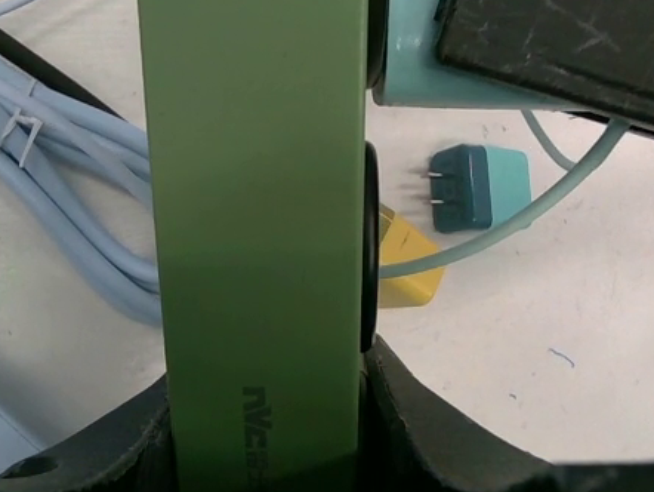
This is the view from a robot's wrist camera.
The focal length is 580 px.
Question: Who's closer to the camera, the surface at (138,316) or the surface at (341,174)?
Answer: surface at (341,174)

Question: Report the depth value at the surface at (389,114). (in inches) Round it. Number only.
Answer: 11

Question: What distance separates the surface at (25,214) from the camera, in inches? Round it. Number only.
Answer: 8

